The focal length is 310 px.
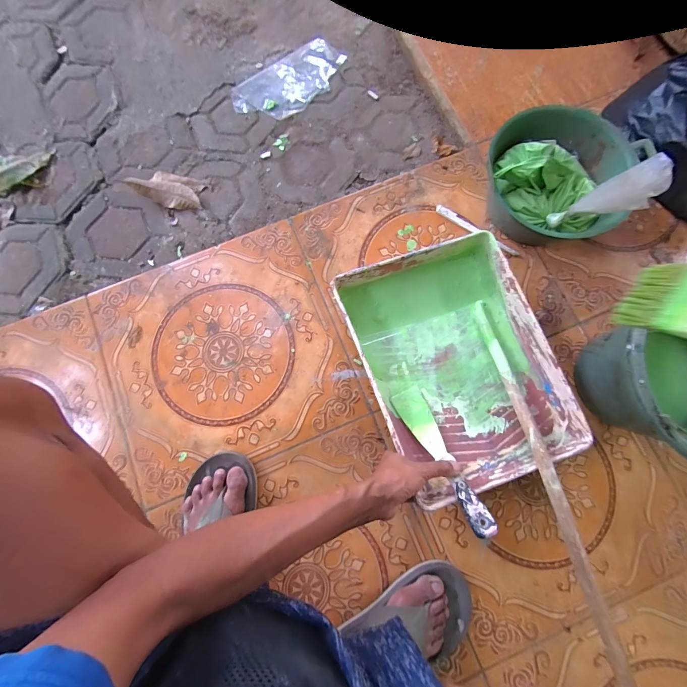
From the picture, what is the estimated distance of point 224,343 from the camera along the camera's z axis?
0.55 metres

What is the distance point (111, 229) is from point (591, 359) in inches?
36.07

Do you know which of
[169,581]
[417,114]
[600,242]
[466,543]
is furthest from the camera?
[417,114]

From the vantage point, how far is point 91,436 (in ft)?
1.72

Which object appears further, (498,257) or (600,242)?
(600,242)

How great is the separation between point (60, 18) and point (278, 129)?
628mm

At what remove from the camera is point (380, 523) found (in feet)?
1.63

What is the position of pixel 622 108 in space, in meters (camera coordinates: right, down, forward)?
(0.532, -0.448, 0.589)

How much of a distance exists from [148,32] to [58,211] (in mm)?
496

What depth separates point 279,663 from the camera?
0.785ft

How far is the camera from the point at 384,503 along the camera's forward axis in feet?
1.17

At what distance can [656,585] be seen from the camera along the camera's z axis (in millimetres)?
477

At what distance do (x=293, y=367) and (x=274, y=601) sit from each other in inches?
12.63

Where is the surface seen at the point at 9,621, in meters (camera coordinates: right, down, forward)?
(-0.232, 0.193, 0.215)

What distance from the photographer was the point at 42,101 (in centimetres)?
69.3

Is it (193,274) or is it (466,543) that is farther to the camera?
(193,274)

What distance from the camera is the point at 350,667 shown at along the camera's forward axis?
270mm

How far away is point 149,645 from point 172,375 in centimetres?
40.5

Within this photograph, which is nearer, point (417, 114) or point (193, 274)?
point (193, 274)

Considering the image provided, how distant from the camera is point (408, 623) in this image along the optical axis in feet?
1.40

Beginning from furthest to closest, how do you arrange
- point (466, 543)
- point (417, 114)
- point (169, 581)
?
point (417, 114) → point (466, 543) → point (169, 581)

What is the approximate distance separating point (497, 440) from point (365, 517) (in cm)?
23.4

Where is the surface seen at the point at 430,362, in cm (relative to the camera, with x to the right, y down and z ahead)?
(14.2, 3.2, 50.3)
